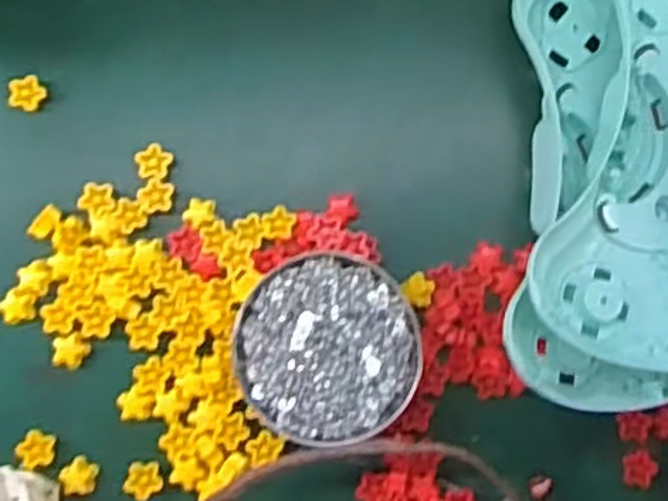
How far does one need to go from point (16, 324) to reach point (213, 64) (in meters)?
0.249

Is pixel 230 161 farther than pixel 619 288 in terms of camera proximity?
Yes

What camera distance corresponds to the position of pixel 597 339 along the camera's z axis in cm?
60.1

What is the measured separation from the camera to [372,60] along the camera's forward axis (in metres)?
0.703

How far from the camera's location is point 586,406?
604 millimetres

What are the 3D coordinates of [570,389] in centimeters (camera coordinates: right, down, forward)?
(16.4, 9.6, 60.9)

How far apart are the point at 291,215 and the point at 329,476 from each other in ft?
0.650

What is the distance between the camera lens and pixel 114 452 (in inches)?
27.06

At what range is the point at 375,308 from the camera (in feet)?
2.106

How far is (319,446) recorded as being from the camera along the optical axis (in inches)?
25.32

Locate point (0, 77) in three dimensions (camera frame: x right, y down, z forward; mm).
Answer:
(-261, -136, 710)

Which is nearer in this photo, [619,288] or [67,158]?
[619,288]

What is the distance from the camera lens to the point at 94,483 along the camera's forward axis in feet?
2.248

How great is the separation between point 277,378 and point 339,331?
5.5 cm

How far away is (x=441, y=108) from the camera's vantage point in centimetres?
69.7

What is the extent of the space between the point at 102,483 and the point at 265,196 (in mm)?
245

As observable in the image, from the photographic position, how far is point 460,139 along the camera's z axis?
695 millimetres

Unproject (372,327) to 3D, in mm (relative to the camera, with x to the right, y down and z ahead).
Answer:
(28, 55, 646)

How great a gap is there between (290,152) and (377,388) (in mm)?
195

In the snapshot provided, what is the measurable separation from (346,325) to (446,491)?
0.150 metres
